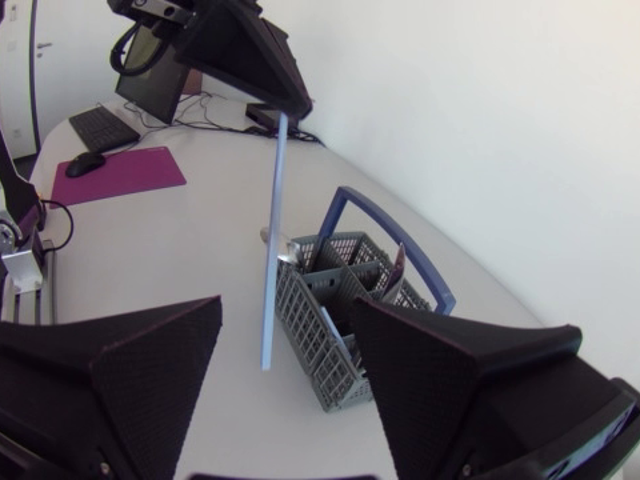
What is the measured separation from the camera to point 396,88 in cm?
80.4

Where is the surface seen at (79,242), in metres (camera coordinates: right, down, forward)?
(-0.447, 0.010, 0.437)

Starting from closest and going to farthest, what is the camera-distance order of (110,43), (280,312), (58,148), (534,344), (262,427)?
1. (534,344)
2. (262,427)
3. (280,312)
4. (58,148)
5. (110,43)

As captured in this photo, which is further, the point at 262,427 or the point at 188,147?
the point at 188,147

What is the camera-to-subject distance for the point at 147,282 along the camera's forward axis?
1.410 ft

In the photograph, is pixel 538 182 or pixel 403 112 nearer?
pixel 538 182

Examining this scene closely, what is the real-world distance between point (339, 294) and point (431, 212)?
0.52 meters

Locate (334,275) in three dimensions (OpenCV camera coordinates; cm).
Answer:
(1.9, 4.8, 40.7)

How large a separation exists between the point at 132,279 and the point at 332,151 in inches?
33.05

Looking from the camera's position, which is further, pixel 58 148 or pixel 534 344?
pixel 58 148

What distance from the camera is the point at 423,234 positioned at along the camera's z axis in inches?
30.26

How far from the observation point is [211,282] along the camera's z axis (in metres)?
0.47

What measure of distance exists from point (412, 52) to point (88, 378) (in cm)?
93.7

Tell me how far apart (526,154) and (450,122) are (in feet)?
0.74

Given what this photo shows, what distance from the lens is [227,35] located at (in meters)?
0.14

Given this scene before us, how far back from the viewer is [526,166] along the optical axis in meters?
0.58

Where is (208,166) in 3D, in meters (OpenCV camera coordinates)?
(-0.303, -0.203, 0.775)

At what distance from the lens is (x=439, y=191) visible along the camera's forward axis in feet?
2.59

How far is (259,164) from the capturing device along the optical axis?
85.0 cm

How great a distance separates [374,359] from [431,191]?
2.612 ft

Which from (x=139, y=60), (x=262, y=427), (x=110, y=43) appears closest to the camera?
(x=262, y=427)

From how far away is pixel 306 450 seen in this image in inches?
11.90

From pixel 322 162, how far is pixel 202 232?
0.53 meters
